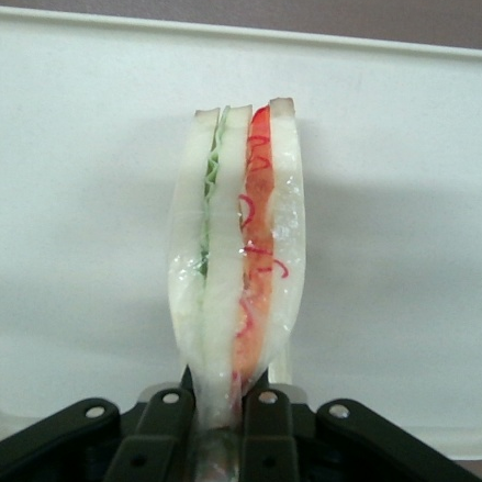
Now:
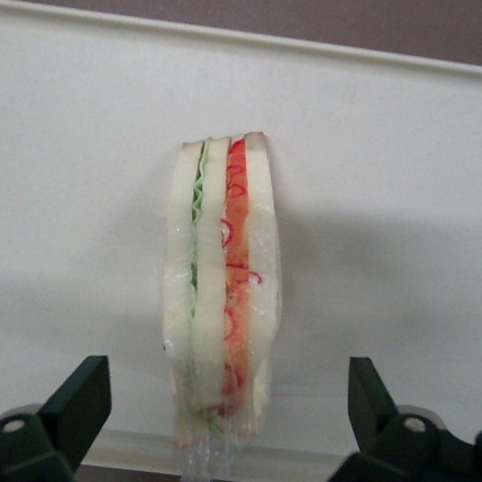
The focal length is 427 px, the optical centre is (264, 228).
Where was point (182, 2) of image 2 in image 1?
[185, 0]
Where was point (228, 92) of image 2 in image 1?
[236, 88]
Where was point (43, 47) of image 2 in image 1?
[47, 53]
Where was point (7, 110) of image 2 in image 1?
[15, 118]
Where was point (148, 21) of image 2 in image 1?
[153, 21]
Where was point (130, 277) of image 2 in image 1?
[149, 274]
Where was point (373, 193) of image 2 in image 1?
[381, 179]
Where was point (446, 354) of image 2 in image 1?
[454, 325]
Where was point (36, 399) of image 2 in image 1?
[66, 397]
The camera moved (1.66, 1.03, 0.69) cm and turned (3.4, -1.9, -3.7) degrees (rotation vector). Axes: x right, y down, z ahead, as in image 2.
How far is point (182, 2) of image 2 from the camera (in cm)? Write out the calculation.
In image 1: (185, 0)
Lens distortion: small
Without the rotation = (185, 0) rotated by (-3.4, 1.9, 3.7) degrees = (215, 29)
Shift in x = 215 - 182 = 33 px
Pixels from centre = 215 - 264 = -49 px
Depth = (focal length · move right - pixels from centre · move ahead) / shift = (427 · 1.66 - (-49) · 0.69) / 33 = (708.82 - (-33.81)) / 33 = 742.63 / 33 = 22.5 cm
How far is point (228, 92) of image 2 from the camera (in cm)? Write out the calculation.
In image 1: (236, 88)
Lens distortion: small
Without the rotation = (236, 88) rotated by (-3.4, 1.9, 3.7) degrees = (259, 115)
Shift in x = 259 - 228 = 31 px
Pixels from centre = 259 - 264 = -5 px
Depth = (focal length · move right - pixels from centre · move ahead) / shift = (427 · 1.66 - (-5) · 0.69) / 31 = (708.82 - (-3.45)) / 31 = 712.27 / 31 = 23.0 cm
